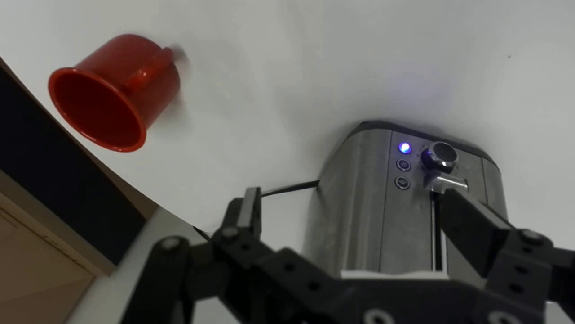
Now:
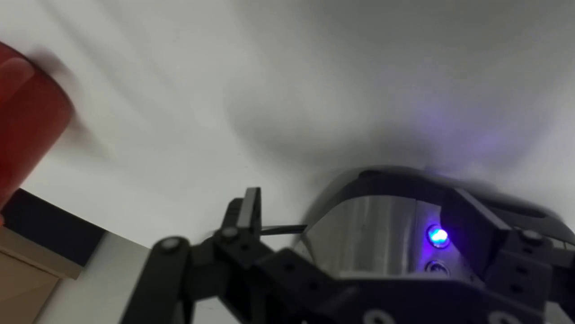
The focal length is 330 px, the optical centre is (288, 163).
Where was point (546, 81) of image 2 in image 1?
[450, 53]
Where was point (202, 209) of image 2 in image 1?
[246, 172]
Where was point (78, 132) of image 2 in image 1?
[177, 106]
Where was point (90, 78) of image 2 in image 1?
[199, 63]
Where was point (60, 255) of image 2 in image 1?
[99, 252]
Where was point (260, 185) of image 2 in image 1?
[293, 143]
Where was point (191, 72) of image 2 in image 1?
[263, 56]
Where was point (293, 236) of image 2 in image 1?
[311, 190]
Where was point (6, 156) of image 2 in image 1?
[151, 102]
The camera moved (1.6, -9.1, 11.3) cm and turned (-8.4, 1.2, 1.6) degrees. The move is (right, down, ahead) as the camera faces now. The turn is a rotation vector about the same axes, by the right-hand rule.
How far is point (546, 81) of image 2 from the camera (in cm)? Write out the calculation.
In image 1: (450, 53)
Lens distortion: small
With the camera's turn undone = (450, 53) rotated by (8.4, -1.2, -1.6) degrees = (448, -7)
Disparity in x = 448 - 546 = -98 px
Pixels from centre = 448 - 288 = 160 px
Depth = (focal length × move right - pixels from centre × move ahead) / disparity = (330 × 1.6 - 160 × 11.3) / (-98) = (528 - 1808) / (-98) = -1280 / (-98) = 13.1 cm
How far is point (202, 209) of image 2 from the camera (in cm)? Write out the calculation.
In image 1: (246, 172)
Lens distortion: small
With the camera's turn undone = (246, 172) rotated by (8.4, -1.2, -1.6) degrees = (238, 125)
Disparity in y = 125 - 209 = -84 px
Pixels from centre = 125 - 163 = -38 px
Depth = (focal length × move down - pixels from centre × move ahead) / disparity = (330 × (-9.1) - (-38) × 11.3) / (-84) = (-3003 - (-429.4)) / (-84) = -2573.6 / (-84) = 30.6 cm
